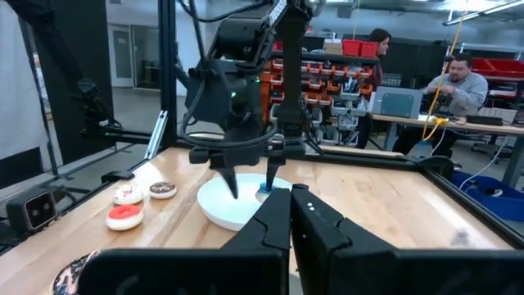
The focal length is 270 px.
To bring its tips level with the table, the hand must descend 8 in.
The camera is 10 in above the table.
